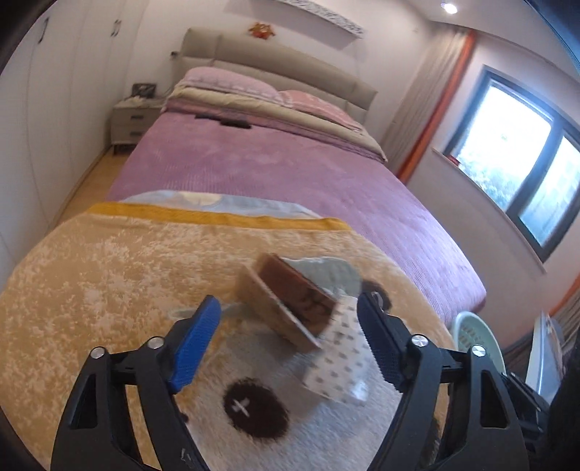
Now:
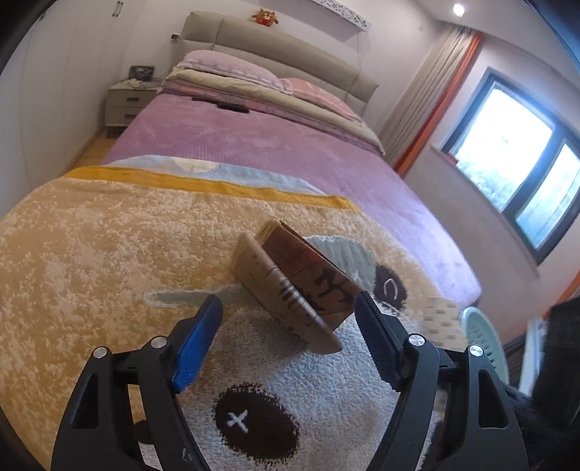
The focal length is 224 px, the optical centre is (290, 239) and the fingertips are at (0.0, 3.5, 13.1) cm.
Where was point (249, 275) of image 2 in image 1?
[249, 295]
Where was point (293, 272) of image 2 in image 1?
[283, 291]
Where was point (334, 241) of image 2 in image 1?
[322, 261]
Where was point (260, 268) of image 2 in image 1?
[255, 292]
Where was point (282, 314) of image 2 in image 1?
[276, 325]
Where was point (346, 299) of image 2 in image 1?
[326, 312]
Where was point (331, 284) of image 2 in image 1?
[313, 300]
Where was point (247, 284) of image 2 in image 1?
[248, 302]
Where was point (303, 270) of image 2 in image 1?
[291, 290]
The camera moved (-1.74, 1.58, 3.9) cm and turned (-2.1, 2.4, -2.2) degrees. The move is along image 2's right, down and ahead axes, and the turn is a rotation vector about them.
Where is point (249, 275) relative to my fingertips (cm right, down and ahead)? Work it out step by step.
Match in image 1: (249, 295)
Lens distortion: too large to triangulate
Estimated depth ≈ 13.6 cm
Right of the camera = (x - centre x) * depth / focal length = (249 - 290) * 13.6 / 224 = -2.5 cm
Down from the camera = (y - centre y) * depth / focal length = (275 - 239) * 13.6 / 224 = 2.2 cm
From the fingertips = (right, down, depth) - fingertips = (-2.5, 2.2, 13.6) - (0.0, 3.5, 13.1) = (-2.5, -1.3, 0.5) cm
Between the fingers? maybe
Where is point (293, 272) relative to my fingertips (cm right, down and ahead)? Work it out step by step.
Match in image 1: (283, 291)
Lens distortion: small
Corrected for the turn = (283, 291) rotated by (2.1, -2.4, 2.2) degrees = (272, 282)
Parallax in x = 272 - 293 = -21 px
Pixels from centre = 272 - 290 = -18 px
Depth = (focal length * move right - pixels from centre * move ahead) / parallax = (224 * (-1.74) - (-18) * 3.9) / (-21) = (-389.76 - (-70.2)) / (-21) = -319.56 / (-21) = 15.2 cm
Right of the camera = (x - centre x) * depth / focal length = (293 - 290) * 15.2 / 224 = 0.2 cm
Down from the camera = (y - centre y) * depth / focal length = (272 - 239) * 15.2 / 224 = 2.2 cm
From the fingertips = (right, down, depth) - fingertips = (0.2, 2.2, 15.2) - (0.0, 3.5, 13.1) = (0.2, -1.3, 2.1) cm
Between the fingers? no
